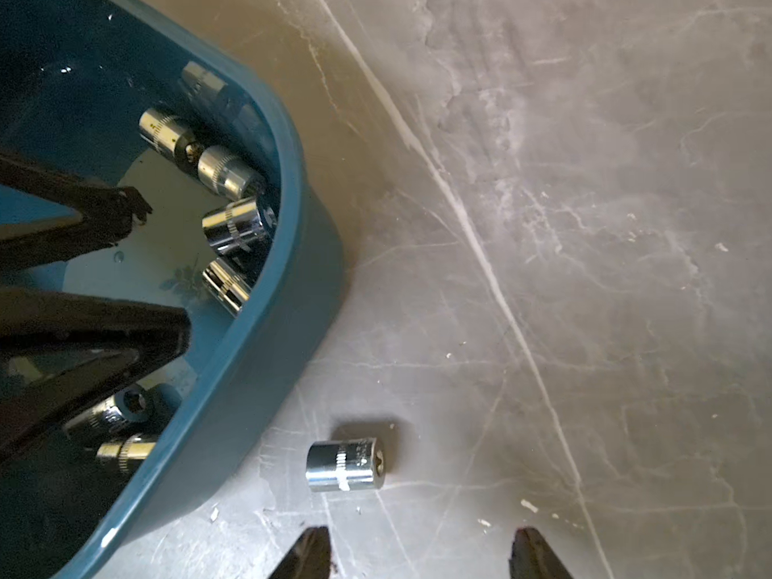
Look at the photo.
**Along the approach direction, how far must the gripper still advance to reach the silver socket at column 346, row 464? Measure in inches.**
about 1.7 inches

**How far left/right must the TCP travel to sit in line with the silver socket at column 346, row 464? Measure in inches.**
left 0.9 inches

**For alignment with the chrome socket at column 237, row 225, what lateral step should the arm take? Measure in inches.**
left 2.9 inches

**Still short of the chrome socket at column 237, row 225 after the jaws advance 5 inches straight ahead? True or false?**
false

